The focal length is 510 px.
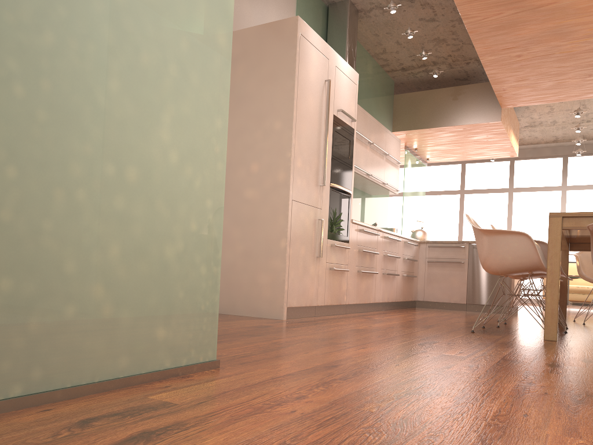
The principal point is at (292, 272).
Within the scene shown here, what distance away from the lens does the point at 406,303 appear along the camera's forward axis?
6.48 metres

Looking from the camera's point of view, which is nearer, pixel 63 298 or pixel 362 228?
pixel 63 298

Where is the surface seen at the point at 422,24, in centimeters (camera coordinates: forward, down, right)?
(608, -294, 154)

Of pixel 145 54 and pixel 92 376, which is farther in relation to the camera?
pixel 145 54

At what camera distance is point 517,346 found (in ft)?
9.29

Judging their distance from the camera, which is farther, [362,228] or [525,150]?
[525,150]

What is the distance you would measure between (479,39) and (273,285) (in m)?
3.40

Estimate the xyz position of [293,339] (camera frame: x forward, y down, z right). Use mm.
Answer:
(2618, 346, 2)

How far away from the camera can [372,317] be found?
14.7ft

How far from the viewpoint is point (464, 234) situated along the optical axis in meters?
11.5

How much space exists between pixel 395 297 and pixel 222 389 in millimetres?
4834

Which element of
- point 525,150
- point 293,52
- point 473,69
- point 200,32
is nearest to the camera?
point 200,32

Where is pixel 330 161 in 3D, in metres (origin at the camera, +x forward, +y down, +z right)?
(4.40, -0.95, 0.33)

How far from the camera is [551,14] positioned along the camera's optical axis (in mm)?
4595

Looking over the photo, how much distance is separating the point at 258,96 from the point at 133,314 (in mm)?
2974

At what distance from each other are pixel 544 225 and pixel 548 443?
10856 millimetres

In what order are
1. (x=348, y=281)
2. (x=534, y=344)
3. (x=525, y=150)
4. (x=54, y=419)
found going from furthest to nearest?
1. (x=525, y=150)
2. (x=348, y=281)
3. (x=534, y=344)
4. (x=54, y=419)

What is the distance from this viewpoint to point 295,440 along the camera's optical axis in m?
1.00

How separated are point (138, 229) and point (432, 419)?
0.91 meters

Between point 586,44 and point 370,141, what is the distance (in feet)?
7.62

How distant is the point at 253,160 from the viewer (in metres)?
3.98

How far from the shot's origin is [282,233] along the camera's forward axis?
3.83 meters

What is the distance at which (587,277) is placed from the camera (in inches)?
200
